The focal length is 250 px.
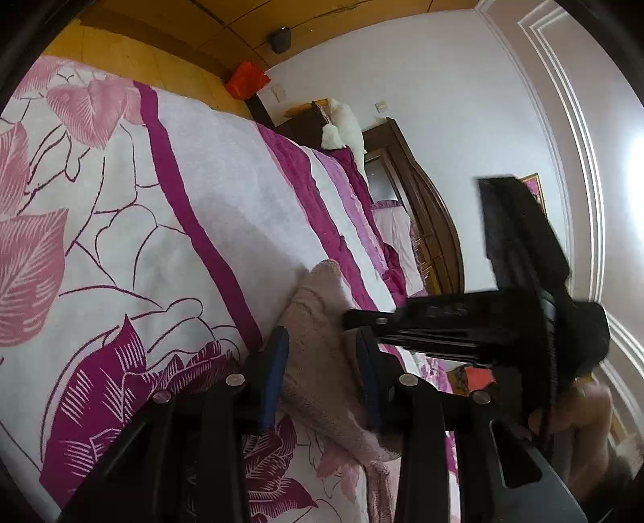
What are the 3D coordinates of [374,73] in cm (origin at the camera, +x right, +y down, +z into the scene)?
(41.1, -156.9, 147.3)

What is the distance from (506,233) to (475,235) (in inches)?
84.44

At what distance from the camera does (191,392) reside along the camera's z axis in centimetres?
6.9

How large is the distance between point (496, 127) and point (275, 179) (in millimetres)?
2248

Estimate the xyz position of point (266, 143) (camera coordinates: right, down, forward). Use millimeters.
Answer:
(-69, -157, 271)

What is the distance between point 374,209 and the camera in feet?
5.50

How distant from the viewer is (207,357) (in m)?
0.08

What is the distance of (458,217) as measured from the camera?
5.931 feet

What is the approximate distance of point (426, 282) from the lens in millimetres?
1935

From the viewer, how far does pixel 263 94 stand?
1.64 m

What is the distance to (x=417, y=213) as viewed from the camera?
70.40 inches

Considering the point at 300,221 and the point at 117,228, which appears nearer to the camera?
the point at 117,228

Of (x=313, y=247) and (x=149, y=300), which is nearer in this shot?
(x=149, y=300)

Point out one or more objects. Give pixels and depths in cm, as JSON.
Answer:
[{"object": "red bag", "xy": [246, 81], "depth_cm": 138.6}, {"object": "dark wooden headboard", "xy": [435, 225], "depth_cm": 180.6}, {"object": "bedspread", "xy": [161, 201], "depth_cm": 8.7}]

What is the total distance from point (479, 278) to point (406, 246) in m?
0.90

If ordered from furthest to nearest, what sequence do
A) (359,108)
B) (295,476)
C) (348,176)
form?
(359,108)
(348,176)
(295,476)

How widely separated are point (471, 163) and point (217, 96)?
1.96 meters

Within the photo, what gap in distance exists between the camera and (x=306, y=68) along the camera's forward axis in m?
1.52
